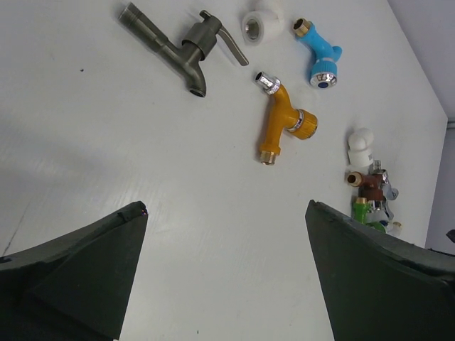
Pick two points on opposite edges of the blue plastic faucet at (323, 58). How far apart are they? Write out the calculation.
Actual size ≈ 9.1 cm
Opposite edges: (312, 22), (332, 85)
Apparent size = √((332 − 312)² + (85 − 22)²) = 66 px
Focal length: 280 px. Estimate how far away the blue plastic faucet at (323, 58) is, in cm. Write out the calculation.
Depth = focal length × actual size ÷ apparent size = 280 × 9.1 ÷ 66 = 38.6 cm
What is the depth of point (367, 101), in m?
0.54
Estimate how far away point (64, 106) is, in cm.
23.0
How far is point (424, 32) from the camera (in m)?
0.62
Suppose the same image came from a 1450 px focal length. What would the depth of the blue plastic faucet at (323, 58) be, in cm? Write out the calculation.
Depth = focal length × actual size ÷ apparent size = 1450 × 9.1 ÷ 66 = 199.9 cm
